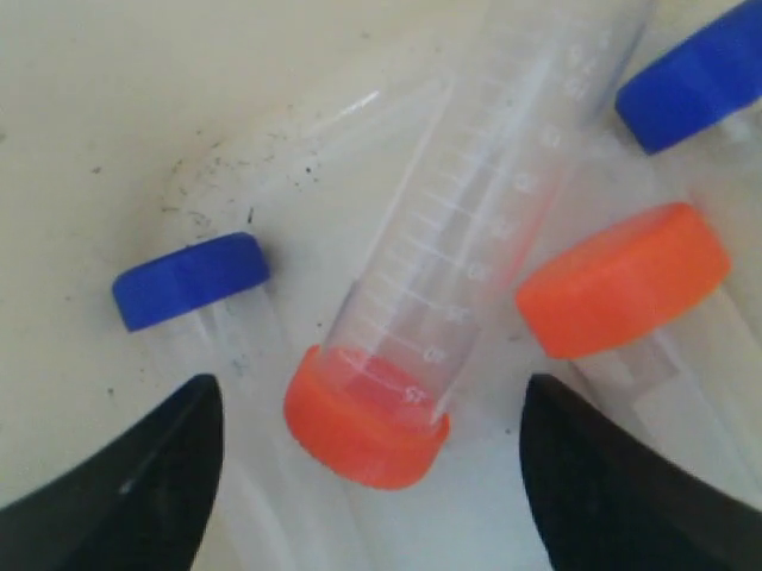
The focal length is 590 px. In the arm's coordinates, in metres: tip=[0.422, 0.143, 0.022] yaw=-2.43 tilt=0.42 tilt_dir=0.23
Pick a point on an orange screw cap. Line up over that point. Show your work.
Orange screw cap: pixel (367, 430)
Where the gripper would land: (376, 416)
Gap right in the image ≈ 0.002 m
Gap up in the image ≈ 0.001 m
Image right, in the arm's axes = (cos(yaw), sin(yaw)) = (cos(-2.43), sin(-2.43)) = (-0.757, -0.653)
Image up, in the arm's axes = (-sin(yaw), cos(yaw)) = (0.653, -0.757)
Move = gap right × image right + gap up × image up = 0.002 × (-0.757, -0.653) + 0.001 × (0.653, -0.757) = (-0.001, -0.002) m
Goal = tip + move = (0.422, 0.143) + (-0.001, -0.002) = (0.421, 0.141) m
Length of the move = √((-0.001)² + (-0.002)²) = 0.002 m
Lined up to begin with (within 0.02 m)? 0.002 < 0.02, so yes
